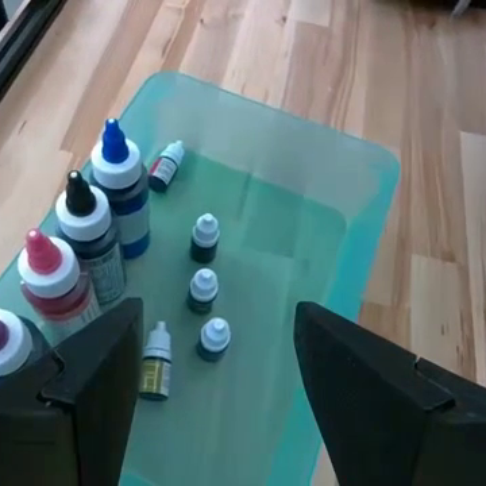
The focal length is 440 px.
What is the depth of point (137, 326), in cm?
9.2
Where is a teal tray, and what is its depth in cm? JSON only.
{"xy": [290, 181], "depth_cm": 35.1}
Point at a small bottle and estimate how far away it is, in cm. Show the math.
Pixel: (155, 351)
Edge pixels: (153, 400), (159, 322)
Size in pixels = √((159 − 153)² + (400 − 322)²) = 78 px
Real size ≈ 4.9 cm
Depth = focal length × real size ÷ size in pixels = 440 × 4.9 ÷ 78 = 27.6 cm
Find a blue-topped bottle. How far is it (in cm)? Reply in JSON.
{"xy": [120, 177], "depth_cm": 24.6}
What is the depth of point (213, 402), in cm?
27.4
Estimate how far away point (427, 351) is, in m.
0.30
